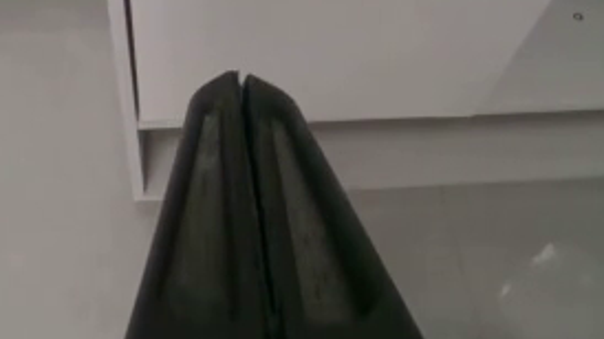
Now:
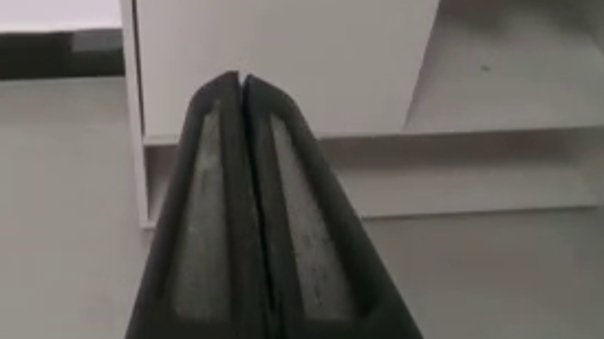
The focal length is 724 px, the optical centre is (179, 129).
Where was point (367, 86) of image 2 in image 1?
[439, 68]
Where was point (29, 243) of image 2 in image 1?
[0, 217]
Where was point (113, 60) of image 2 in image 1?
out of view
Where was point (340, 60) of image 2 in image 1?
[411, 40]
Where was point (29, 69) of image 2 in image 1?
out of view
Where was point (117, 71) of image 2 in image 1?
out of view
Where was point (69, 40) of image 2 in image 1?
out of view
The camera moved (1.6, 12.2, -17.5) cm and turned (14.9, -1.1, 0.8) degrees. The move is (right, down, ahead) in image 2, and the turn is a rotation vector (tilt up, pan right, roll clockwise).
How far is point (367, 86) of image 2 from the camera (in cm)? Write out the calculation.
Same point in image 1: (439, 68)
Lens distortion: small
Corrected for the turn = (439, 68) rotated by (-14.9, 1.1, -0.8) degrees = (458, 254)
Parallax in y = 254 - 86 = 168 px
Pixels from centre = 254 - 129 = 125 px
Depth = (focal length × move down - pixels from centre × move ahead) / parallax = (724 × 12.2 - 125 × (-17.5)) / 168 = (8832.8 - (-2187.5)) / 168 = 11020.3 / 168 = 65.6 cm
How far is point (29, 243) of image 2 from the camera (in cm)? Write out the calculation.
Same point in image 1: (0, 217)
Lens distortion: small
Corrected for the turn = (0, 217) rotated by (-14.9, 1.1, -0.8) degrees = (6, 421)
Parallax in y = 421 - 243 = 178 px
Pixels from centre = 421 - 129 = 292 px
Depth = (focal length × move down - pixels from centre × move ahead) / parallax = (724 × 12.2 - 292 × (-17.5)) / 178 = (8832.8 - (-5110)) / 178 = 13942.8 / 178 = 78.3 cm
